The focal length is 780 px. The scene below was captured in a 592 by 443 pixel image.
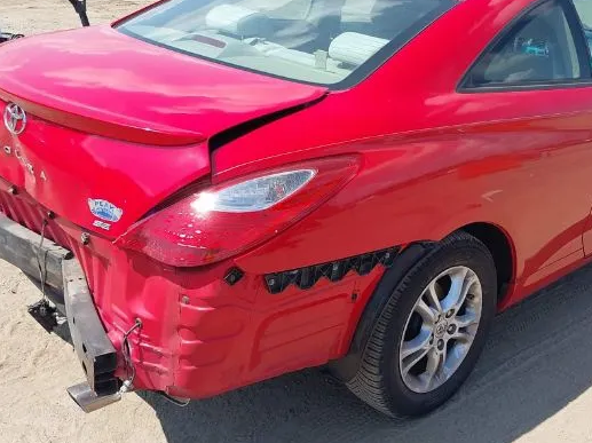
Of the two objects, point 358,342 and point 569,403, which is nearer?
point 358,342

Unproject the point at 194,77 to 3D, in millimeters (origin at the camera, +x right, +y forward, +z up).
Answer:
(-358, 2758, 510)

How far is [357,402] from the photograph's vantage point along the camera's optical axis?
3.24 metres

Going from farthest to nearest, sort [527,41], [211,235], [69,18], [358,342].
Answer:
[69,18] → [527,41] → [358,342] → [211,235]

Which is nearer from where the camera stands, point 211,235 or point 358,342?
point 211,235

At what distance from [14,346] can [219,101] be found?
5.51 feet

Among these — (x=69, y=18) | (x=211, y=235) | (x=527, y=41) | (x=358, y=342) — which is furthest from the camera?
(x=69, y=18)

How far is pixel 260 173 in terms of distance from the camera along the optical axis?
2.35 metres

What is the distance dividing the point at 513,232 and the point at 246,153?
4.31 feet

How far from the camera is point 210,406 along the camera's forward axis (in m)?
3.21

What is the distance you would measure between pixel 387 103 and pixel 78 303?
1.22 m

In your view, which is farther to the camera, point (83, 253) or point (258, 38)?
point (258, 38)

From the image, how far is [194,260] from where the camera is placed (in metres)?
2.27

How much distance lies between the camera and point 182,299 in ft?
7.64

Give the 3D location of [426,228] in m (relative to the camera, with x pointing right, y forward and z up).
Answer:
(0.46, 2.71, -0.02)

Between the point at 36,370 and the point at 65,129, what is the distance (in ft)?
4.13

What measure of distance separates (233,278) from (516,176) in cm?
132

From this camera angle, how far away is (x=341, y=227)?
2.47 metres

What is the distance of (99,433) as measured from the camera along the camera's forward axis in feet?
9.96

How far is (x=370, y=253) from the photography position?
102 inches

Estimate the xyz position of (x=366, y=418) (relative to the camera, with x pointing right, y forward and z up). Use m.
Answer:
(0.29, 3.15, -0.79)

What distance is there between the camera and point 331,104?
2.57 metres

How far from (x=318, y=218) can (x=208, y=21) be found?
1456mm
